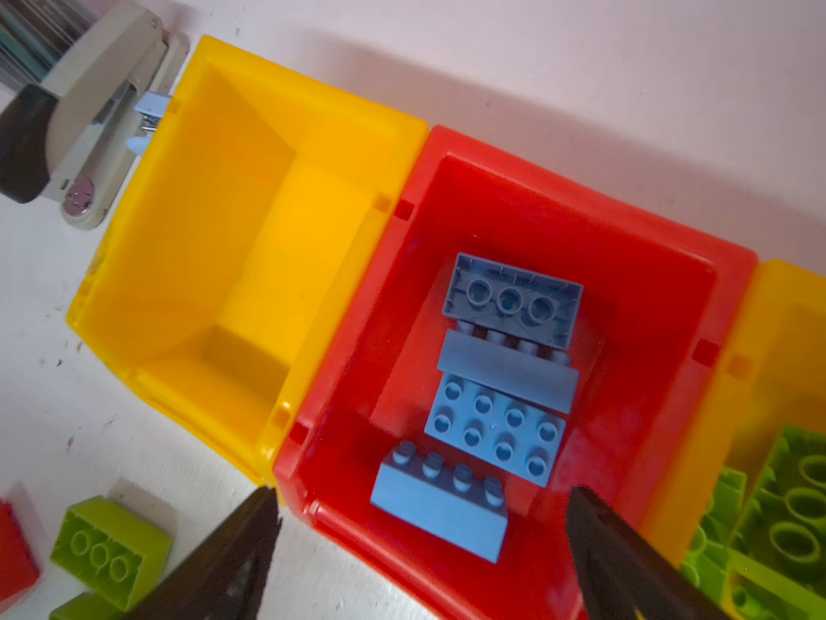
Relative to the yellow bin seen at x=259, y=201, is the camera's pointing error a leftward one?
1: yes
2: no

2

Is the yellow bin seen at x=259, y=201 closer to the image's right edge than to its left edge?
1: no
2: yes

1

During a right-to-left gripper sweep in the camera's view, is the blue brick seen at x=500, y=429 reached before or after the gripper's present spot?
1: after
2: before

2

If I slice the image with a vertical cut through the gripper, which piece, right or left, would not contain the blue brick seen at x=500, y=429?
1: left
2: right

1

